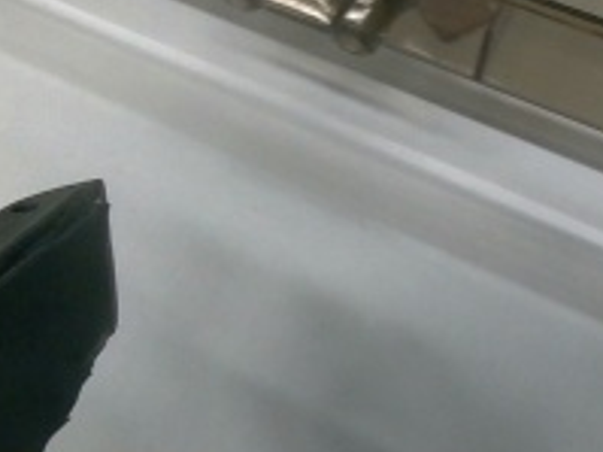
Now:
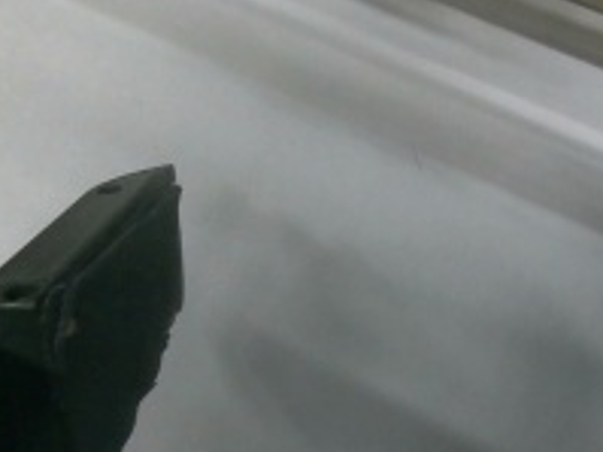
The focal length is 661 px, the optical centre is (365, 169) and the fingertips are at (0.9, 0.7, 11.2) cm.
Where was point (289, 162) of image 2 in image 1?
[250, 221]
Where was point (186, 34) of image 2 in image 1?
[161, 110]
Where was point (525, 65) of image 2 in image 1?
[458, 138]
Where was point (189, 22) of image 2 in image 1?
[164, 99]
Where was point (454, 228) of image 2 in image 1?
[394, 281]
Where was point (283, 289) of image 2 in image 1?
[252, 332]
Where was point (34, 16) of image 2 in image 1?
[32, 95]
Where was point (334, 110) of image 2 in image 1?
[290, 177]
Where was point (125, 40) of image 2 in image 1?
[110, 116]
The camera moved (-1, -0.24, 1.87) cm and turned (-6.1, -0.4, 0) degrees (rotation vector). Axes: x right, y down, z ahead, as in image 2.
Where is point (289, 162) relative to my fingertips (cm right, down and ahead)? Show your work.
Match in image 1: (250, 221)
Lens distortion: small
With the camera's turn undone = (250, 221) rotated by (6.1, 0.4, 0) degrees = (255, 150)
Parallax in x = 255 − 289 = -34 px
Pixels from centre = 255 − 365 = -110 px
Depth = (focal length × move right − pixels from centre × move ahead) ÷ parallax = (661 × (-1) − (-110) × 1.87) ÷ (-34) = (-661 − (-205.7)) ÷ (-34) = -455.3 ÷ (-34) = 13.4 cm
Right of the camera = (x − centre x) × depth ÷ focal length = (289 − 365) × 13.4 ÷ 661 = -1.5 cm
Down from the camera = (y − centre y) × depth ÷ focal length = (162 − 169) × 13.4 ÷ 661 = -0.1 cm
From the fingertips = (right, down, depth) − fingertips = (-1.5, -0.1, 13.4) − (0.9, 0.7, 11.2) = (-2.4, -0.8, 2.2) cm
Between the fingers? no
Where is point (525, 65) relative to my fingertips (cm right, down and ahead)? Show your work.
Match in image 1: (458, 138)
Lens distortion: small
With the camera's turn undone = (458, 138) rotated by (6.1, 0.4, 0) degrees = (464, 67)
Parallax in x = 464 − 525 = -61 px
Pixels from centre = 464 − 365 = 99 px
Depth = (focal length × move right − pixels from centre × move ahead) ÷ parallax = (661 × (-1) − 99 × 1.87) ÷ (-61) = (-661 − 185.13) ÷ (-61) = -846.13 ÷ (-61) = 13.9 cm
Right of the camera = (x − centre x) × depth ÷ focal length = (525 − 365) × 13.9 ÷ 661 = 3.4 cm
Down from the camera = (y − centre y) × depth ÷ focal length = (65 − 169) × 13.9 ÷ 661 = -2.2 cm
From the fingertips = (right, down, depth) − fingertips = (3.4, -2.2, 13.9) − (0.9, 0.7, 11.2) = (2.5, -2.9, 2.7) cm
Between the fingers? no
